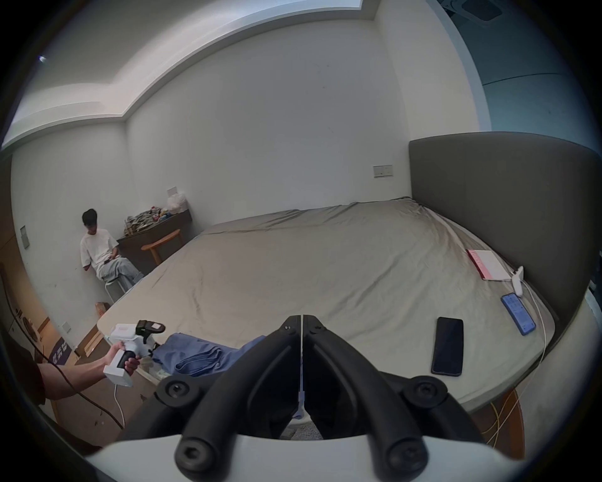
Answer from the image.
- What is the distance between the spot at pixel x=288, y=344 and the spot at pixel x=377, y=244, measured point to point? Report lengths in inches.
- ~30.6 in
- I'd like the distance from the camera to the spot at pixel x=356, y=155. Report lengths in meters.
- 1.323 m, roughly.
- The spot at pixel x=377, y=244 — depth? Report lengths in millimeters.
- 769 mm from the camera.
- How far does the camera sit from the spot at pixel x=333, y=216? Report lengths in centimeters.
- 123.8 cm or so.
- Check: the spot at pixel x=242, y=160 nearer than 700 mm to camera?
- No.
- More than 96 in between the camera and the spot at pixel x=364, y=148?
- No.
